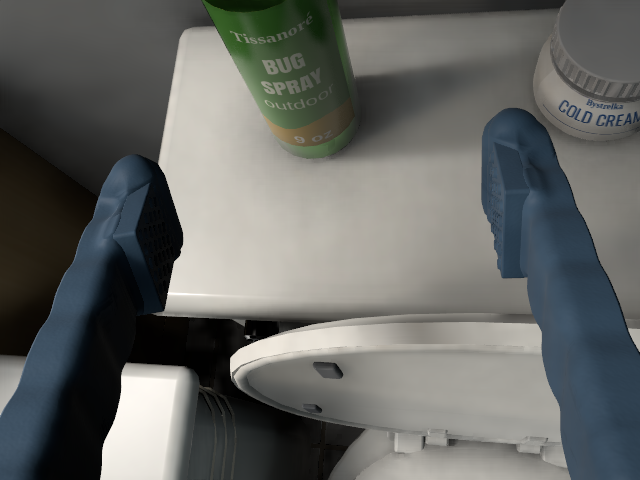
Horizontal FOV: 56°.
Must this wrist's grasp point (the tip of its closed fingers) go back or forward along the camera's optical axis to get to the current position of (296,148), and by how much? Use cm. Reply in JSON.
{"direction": "forward", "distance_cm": 16.9}

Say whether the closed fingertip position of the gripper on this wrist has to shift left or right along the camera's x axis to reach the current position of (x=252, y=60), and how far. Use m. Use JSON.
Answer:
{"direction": "left", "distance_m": 0.031}

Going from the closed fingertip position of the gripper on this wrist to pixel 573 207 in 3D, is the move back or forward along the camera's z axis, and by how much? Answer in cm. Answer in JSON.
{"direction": "back", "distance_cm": 4.7}

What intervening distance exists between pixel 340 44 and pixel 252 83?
4.6 centimetres

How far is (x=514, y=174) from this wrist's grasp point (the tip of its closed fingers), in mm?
57

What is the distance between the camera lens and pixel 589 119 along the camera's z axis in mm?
309

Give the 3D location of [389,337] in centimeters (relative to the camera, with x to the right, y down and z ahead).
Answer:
(2.7, 3.8, 23.6)

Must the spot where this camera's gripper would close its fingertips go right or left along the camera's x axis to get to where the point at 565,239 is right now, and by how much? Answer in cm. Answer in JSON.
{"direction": "right", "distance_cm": 4.8}

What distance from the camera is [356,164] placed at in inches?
13.84

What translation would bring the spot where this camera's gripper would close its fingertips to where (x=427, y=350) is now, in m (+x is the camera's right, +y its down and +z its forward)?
(0.041, 0.059, 0.056)

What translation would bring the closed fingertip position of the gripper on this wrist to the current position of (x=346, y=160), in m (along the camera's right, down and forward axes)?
(0.014, -0.031, 0.177)

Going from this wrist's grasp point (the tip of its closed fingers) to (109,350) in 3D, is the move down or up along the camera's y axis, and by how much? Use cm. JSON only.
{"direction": "down", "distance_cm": 4.0}

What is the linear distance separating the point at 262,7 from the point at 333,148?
0.13 m

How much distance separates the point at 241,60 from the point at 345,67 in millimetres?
58

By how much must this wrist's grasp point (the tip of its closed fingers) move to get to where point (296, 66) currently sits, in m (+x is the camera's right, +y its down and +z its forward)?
(-0.012, -0.061, 0.091)

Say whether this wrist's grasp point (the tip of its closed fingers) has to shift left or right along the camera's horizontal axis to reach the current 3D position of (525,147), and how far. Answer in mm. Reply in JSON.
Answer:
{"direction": "right", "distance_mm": 51}

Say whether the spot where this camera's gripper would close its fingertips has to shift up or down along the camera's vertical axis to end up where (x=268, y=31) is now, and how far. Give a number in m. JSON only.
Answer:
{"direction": "up", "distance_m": 0.068}

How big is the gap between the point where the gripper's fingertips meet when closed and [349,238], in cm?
16.4

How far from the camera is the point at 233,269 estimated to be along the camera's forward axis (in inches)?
13.58

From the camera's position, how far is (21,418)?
9.8cm
